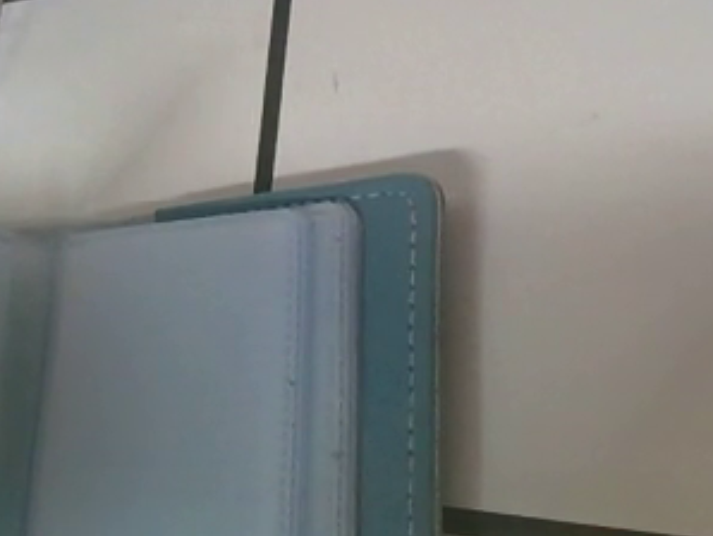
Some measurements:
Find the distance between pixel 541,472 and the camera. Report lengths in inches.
5.2

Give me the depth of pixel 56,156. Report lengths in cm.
19.6

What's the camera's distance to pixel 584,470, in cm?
13.0

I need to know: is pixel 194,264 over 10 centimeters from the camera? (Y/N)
Y.

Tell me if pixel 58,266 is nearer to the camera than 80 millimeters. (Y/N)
N.

